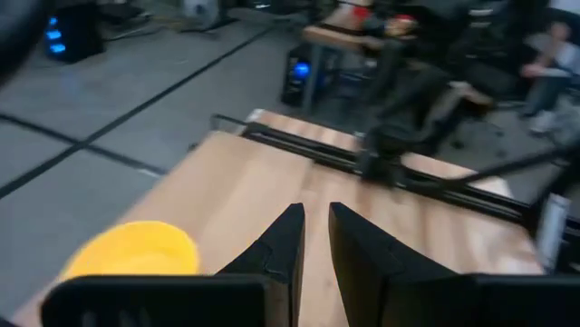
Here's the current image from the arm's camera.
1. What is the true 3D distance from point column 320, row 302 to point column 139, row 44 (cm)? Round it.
379 cm
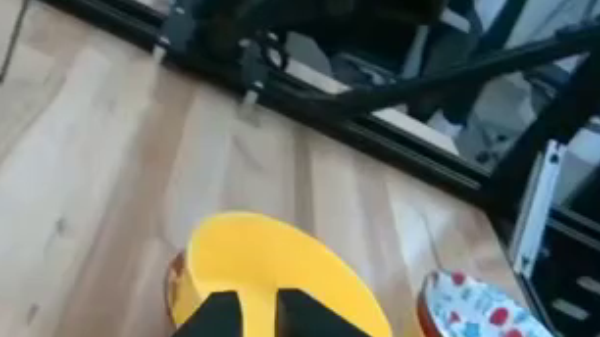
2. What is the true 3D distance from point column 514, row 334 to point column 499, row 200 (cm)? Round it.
30 cm
